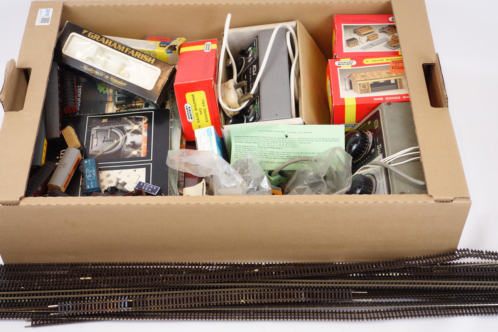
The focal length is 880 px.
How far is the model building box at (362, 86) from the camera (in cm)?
125.0
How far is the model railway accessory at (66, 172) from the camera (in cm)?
123.1
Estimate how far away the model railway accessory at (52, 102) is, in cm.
125.3
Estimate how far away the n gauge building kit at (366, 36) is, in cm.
134.8
